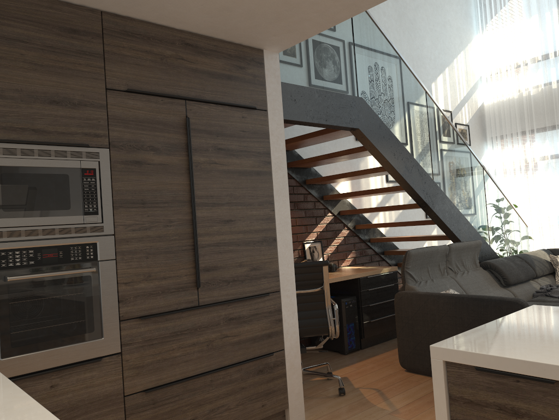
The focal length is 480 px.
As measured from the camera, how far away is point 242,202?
2.92 meters

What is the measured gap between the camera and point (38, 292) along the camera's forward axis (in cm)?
389

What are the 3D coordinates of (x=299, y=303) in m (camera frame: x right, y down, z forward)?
(0.15, 0.69, 3.55)

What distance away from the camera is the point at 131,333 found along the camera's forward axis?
2402mm

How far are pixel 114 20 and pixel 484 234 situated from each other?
14.3ft

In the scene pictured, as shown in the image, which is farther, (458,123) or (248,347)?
(458,123)

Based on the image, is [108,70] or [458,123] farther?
[458,123]

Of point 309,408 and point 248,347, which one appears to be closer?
point 248,347

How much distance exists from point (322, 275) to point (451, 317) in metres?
1.02

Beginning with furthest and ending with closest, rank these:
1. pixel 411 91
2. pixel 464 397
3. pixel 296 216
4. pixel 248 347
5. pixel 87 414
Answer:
1. pixel 296 216
2. pixel 411 91
3. pixel 248 347
4. pixel 87 414
5. pixel 464 397

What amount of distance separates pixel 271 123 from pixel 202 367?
1.53 meters

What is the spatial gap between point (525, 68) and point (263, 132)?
242 inches

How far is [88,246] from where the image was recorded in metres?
2.30

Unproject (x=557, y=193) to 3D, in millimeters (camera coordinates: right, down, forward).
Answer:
(4123, -247, 7177)

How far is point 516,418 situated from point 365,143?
297 centimetres

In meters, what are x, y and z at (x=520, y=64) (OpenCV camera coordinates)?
(3.77, -2.27, 7.57)

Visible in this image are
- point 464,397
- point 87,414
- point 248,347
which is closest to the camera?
point 464,397

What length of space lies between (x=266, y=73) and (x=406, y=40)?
4.25m

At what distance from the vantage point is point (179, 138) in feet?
8.74

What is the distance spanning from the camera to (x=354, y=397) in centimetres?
346

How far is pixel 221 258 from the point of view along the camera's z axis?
2.79 metres

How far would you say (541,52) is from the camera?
7.19 meters

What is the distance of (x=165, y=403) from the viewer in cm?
249
